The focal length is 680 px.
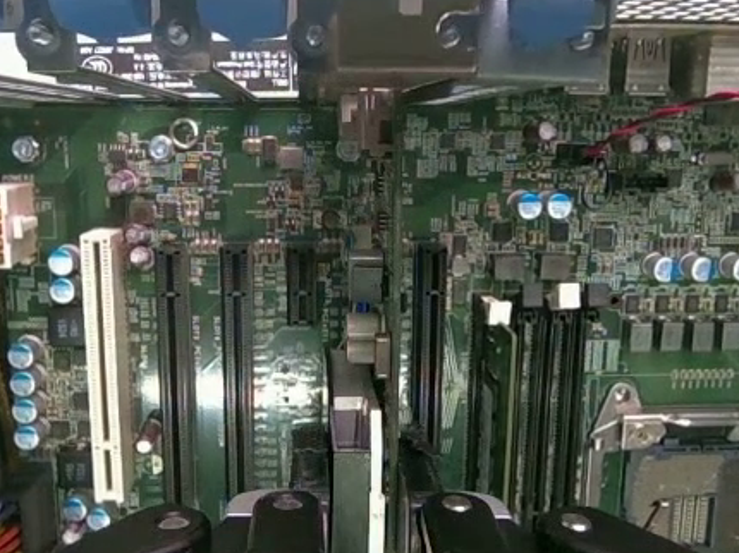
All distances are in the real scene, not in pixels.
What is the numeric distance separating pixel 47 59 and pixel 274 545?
78 millimetres

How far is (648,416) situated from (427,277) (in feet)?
0.296

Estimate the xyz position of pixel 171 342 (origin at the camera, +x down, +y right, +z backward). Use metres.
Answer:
(0.021, -0.064, -0.216)

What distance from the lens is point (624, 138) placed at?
0.694ft

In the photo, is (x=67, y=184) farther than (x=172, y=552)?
Yes

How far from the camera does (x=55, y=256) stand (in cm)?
20.2

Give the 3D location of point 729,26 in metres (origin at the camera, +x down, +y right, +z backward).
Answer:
(-0.066, 0.094, -0.178)

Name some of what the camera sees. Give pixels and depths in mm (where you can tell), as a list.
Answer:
- cpu socket (702,481): 244 mm
- blue slot clips (244,14): 86 mm
- gpu (356,509)

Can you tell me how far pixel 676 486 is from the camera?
244 millimetres

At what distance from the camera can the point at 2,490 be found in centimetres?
20.7

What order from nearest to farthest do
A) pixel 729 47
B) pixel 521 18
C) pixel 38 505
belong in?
1. pixel 521 18
2. pixel 729 47
3. pixel 38 505

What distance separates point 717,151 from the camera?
0.222 m

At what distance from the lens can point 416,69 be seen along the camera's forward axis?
0.343 ft

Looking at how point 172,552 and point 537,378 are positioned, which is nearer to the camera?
point 172,552

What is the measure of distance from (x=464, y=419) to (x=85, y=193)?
0.143 m

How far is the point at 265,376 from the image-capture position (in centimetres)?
22.2

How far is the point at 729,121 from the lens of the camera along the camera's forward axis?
0.664ft

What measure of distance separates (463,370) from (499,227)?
0.048 meters
